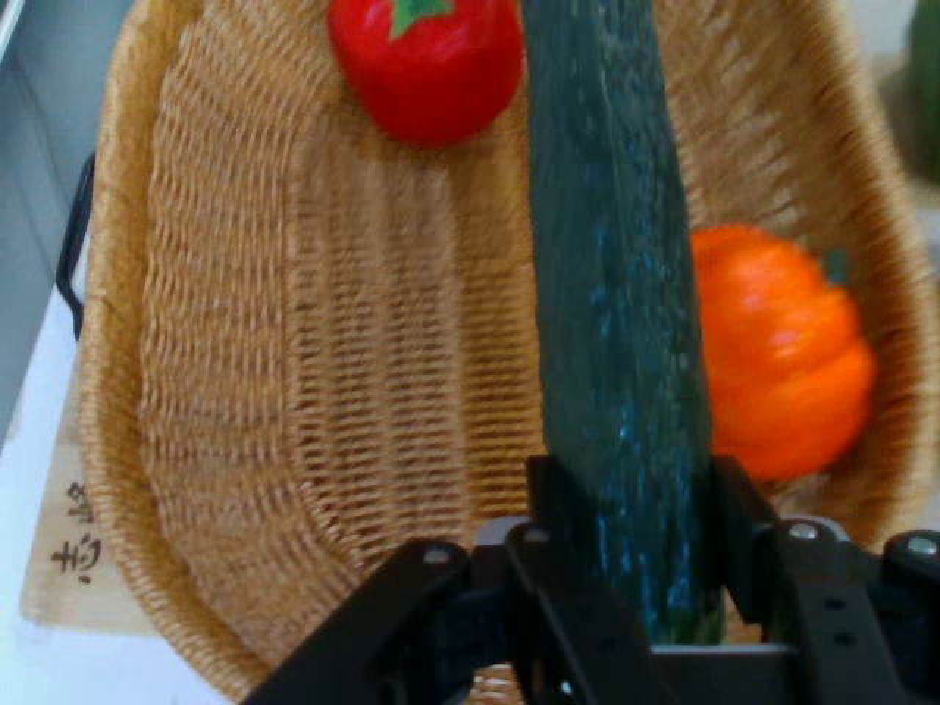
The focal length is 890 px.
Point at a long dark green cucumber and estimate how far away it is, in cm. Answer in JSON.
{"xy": [610, 294], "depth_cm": 16.2}
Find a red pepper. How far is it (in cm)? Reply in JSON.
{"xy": [428, 60], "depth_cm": 32.6}
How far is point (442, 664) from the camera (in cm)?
13.1
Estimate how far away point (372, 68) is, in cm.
33.1
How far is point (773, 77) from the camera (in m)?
0.335
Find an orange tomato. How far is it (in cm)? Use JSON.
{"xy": [779, 354], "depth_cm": 25.5}
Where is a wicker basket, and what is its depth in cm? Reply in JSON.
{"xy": [222, 369], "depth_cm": 32.9}
